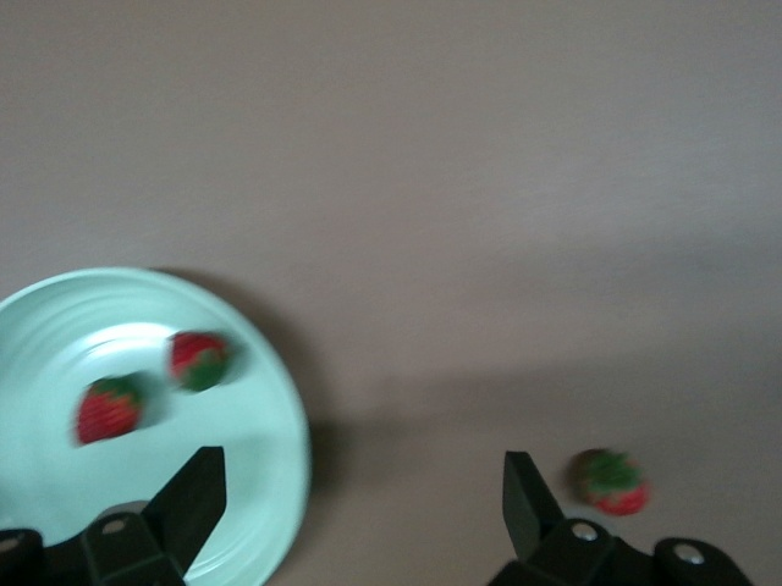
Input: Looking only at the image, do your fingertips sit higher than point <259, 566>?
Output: yes
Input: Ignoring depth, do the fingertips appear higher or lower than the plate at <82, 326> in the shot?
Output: lower
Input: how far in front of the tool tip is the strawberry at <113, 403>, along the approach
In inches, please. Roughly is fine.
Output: 3 in
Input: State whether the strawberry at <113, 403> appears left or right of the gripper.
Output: left
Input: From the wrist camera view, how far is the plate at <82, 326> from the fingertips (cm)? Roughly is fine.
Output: 19 cm
